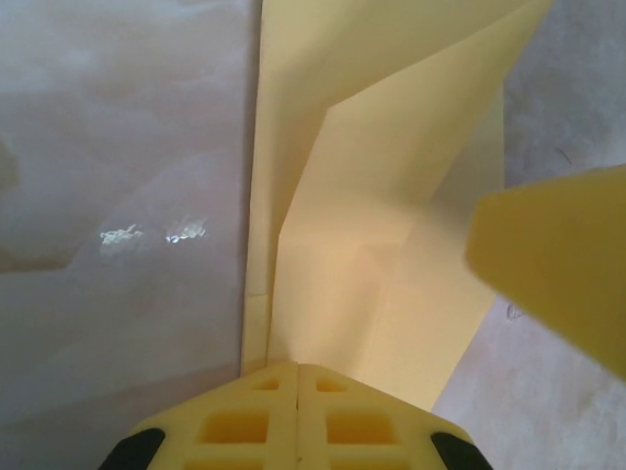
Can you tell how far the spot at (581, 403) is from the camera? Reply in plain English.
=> The spot at (581, 403) has a depth from the camera of 7.0 inches.
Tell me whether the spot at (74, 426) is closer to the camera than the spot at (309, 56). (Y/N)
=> Y
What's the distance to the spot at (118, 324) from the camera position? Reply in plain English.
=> Along the camera's viewing axis, the spot at (118, 324) is 3.0 inches out.
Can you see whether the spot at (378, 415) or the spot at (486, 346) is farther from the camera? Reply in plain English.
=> Ranking the spot at (378, 415) and the spot at (486, 346) by depth, the farther comes out as the spot at (486, 346).
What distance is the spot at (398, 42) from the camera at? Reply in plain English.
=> The image puts the spot at (398, 42) at a depth of 4.4 inches.
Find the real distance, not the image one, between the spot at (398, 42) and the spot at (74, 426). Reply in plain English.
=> Measured point to point, the spot at (398, 42) and the spot at (74, 426) are 4.4 inches apart.
